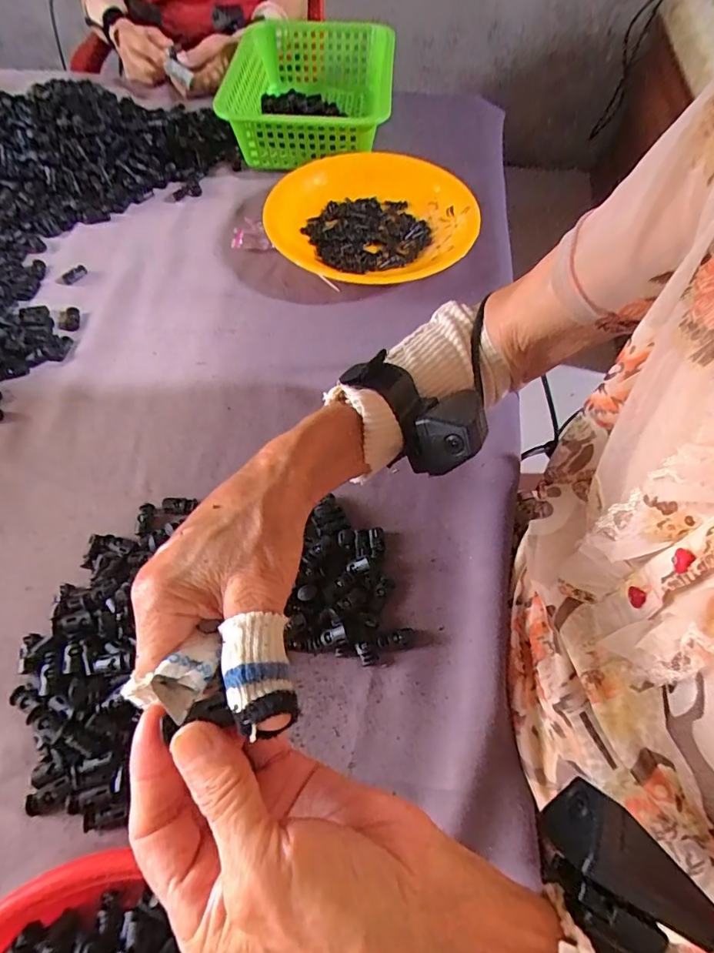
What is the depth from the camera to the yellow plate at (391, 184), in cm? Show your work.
Edge pixels: (262, 218), (481, 219)
Physical span across the view ≈ 26.6 cm
Span in the image = √((481 − 262)² + (219 − 218)²) = 219 px
Focal length ≈ 480 px
Distance = focal length × physical span / span in the image = 480 × 26.6 / 219 = 58.3 cm
